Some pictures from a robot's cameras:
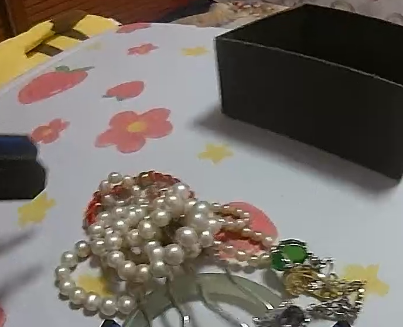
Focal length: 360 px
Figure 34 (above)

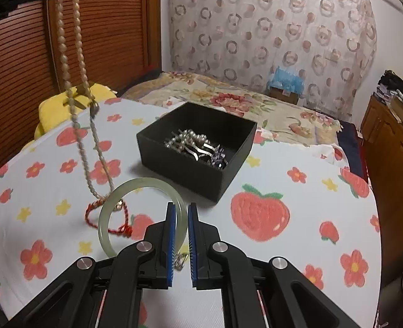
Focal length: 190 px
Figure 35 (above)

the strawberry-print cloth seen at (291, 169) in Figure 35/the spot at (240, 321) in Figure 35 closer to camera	spot at (240, 321) in Figure 35
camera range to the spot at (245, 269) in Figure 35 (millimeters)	67
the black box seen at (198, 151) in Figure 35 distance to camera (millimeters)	276
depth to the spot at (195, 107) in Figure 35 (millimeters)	318
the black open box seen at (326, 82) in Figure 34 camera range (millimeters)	180
